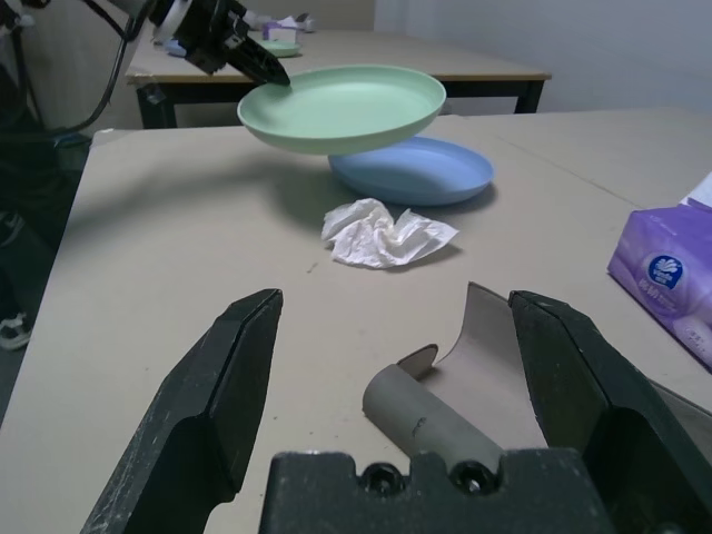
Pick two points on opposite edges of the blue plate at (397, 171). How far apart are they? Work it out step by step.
Real size: about 18.1 cm
Edge pixels: (334, 171), (493, 171)
Apparent size = 493 - 334 = 159 px
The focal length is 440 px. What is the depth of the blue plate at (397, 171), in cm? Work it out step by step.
Depth = focal length * real size / apparent size = 440 * 18.1 / 159 = 50.1 cm
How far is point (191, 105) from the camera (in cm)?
107.9
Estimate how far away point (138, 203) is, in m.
0.406
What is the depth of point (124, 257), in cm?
33.0
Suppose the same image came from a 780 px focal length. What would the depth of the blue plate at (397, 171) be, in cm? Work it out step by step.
Depth = focal length * real size / apparent size = 780 * 18.1 / 159 = 88.8 cm
